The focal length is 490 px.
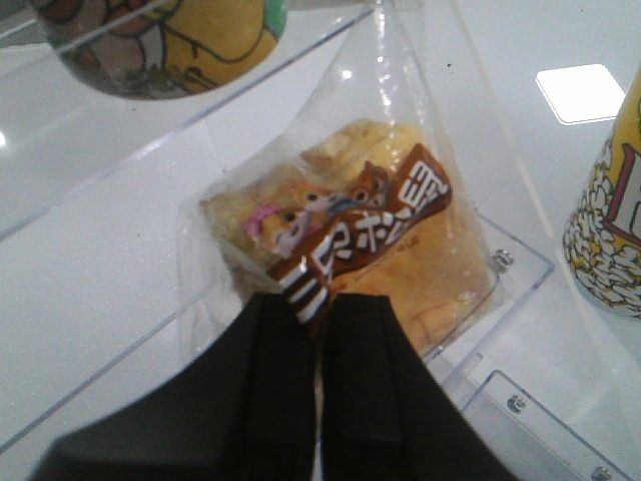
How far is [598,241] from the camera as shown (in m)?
0.266

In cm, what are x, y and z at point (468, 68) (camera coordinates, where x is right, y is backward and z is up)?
(12.8, -43.1, 13.0)

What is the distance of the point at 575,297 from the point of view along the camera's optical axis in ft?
0.973

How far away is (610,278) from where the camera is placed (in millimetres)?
271

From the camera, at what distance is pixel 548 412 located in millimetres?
257

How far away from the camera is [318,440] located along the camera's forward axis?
3.30 inches

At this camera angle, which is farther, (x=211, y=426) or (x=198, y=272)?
(x=198, y=272)

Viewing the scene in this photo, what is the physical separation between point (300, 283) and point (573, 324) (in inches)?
9.56

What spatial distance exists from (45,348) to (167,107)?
21.1cm

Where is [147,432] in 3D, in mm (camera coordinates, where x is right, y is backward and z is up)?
(-23, -66, -28)

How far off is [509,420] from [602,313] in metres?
0.089

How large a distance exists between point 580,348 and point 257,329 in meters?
0.244

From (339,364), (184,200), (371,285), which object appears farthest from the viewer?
(184,200)

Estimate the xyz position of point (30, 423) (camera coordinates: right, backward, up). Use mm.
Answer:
(-157, -267, -111)

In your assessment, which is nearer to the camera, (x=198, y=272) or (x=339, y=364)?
(x=339, y=364)

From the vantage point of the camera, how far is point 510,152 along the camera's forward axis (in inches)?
14.51

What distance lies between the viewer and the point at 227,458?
63mm

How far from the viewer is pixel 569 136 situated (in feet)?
1.222

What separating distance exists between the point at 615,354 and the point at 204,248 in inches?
9.98

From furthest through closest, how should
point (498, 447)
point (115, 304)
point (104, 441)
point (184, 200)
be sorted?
point (184, 200) → point (115, 304) → point (498, 447) → point (104, 441)

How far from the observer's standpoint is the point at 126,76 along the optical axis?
0.119 meters

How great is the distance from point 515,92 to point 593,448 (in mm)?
274
